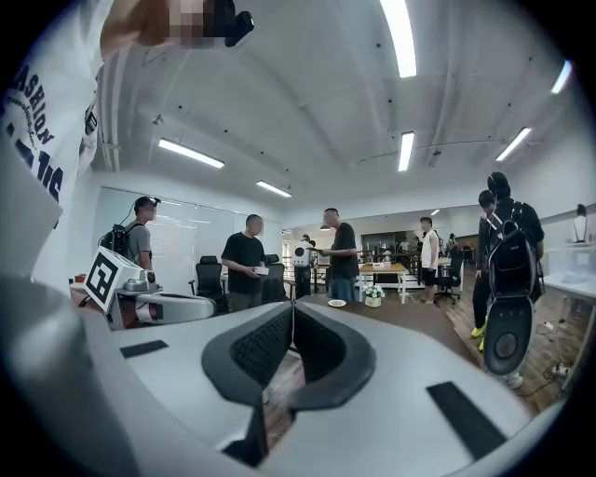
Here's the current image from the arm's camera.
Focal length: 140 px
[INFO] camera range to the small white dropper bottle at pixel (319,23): Small white dropper bottle not visible
